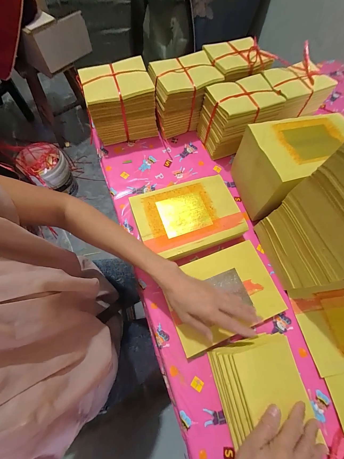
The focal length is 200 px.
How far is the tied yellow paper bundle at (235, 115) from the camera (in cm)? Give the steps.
Endpoints: (199, 137), (267, 81)
Physical size ≈ 24.5 cm
Size in pixels = √((267 - 199)² + (137 - 81)²) = 88 px
Depth = focal length · physical size / size in pixels = 200 · 24.5 / 88 = 55.7 cm
